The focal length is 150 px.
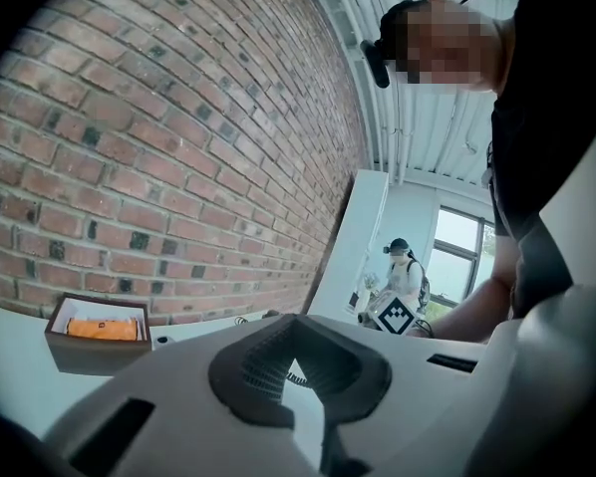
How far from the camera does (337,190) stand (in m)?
1.126

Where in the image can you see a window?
[457,256]

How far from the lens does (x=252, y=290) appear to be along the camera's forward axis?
63.4cm

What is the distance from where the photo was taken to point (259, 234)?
1.907 ft

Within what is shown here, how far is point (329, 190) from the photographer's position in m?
1.001

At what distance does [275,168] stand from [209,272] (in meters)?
0.444

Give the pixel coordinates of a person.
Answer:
(405, 278)

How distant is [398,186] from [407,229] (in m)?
0.763

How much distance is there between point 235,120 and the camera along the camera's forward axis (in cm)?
35.5

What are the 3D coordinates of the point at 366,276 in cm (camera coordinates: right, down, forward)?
(51.4, 28.4, 106.0)

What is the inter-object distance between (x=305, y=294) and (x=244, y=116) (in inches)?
46.63

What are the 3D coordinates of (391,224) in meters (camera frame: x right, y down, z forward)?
(1.448, -0.219, 2.132)

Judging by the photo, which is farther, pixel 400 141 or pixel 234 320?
pixel 400 141

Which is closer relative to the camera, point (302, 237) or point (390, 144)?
point (302, 237)

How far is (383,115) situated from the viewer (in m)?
1.142

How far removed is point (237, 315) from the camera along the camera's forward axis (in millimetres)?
590

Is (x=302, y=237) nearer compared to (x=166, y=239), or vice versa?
(x=166, y=239)

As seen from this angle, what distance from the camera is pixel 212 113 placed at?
295 mm

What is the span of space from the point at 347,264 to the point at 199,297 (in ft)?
3.251
